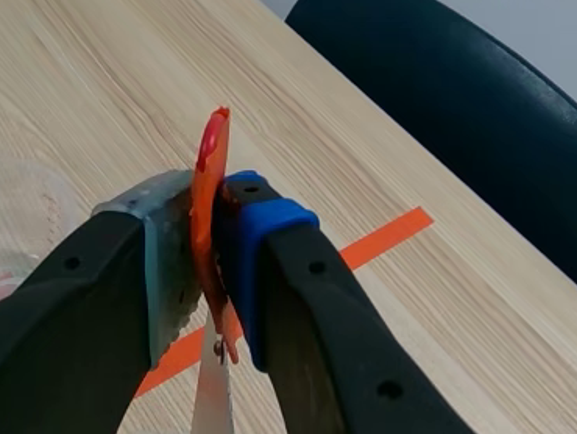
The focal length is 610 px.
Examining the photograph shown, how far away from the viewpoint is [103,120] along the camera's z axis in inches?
20.38

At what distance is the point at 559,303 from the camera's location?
1.670 feet

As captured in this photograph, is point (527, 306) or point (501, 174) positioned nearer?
point (527, 306)

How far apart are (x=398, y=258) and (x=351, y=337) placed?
0.436m

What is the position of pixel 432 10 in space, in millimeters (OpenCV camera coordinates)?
(149, -214, 624)

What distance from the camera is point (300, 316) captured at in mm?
82

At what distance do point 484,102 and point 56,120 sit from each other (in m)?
0.398

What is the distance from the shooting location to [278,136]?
0.557 m

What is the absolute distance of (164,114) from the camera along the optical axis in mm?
539

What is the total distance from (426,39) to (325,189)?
0.215 meters

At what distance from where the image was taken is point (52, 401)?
75mm

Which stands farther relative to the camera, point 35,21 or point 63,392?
point 35,21

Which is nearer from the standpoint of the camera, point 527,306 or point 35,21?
point 527,306

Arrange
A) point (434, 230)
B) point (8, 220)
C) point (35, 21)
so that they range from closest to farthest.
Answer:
1. point (8, 220)
2. point (434, 230)
3. point (35, 21)

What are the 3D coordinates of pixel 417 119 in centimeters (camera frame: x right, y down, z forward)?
(13.2, -10.1, 63.0)

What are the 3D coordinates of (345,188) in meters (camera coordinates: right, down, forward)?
(0.049, -0.026, 0.535)

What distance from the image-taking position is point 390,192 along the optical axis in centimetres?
54.4

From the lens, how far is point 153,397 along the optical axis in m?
0.383

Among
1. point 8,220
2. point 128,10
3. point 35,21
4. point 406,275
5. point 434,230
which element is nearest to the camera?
point 8,220

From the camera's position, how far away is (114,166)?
49.0cm

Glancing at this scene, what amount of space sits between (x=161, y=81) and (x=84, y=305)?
512 millimetres

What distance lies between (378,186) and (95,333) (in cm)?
47.6

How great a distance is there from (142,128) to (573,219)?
388 millimetres
